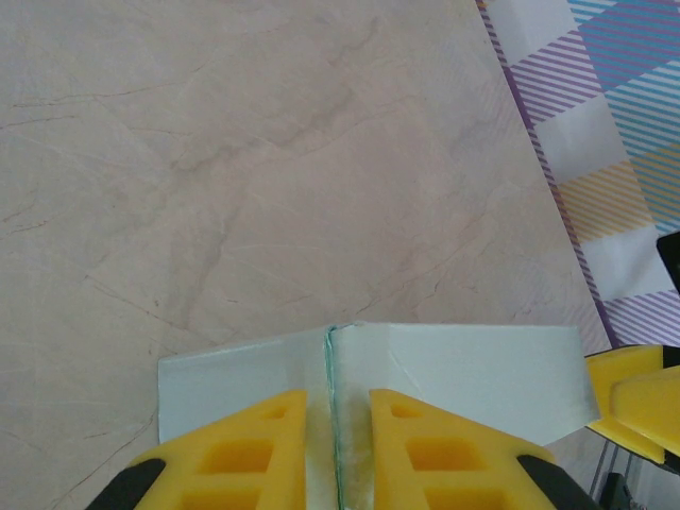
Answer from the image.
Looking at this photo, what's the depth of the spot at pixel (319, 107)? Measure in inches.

10.4 in

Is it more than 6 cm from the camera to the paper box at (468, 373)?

yes

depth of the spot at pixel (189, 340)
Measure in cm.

17.3 cm

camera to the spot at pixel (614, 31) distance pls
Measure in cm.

48.6 cm

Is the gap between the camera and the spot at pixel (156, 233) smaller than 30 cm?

yes

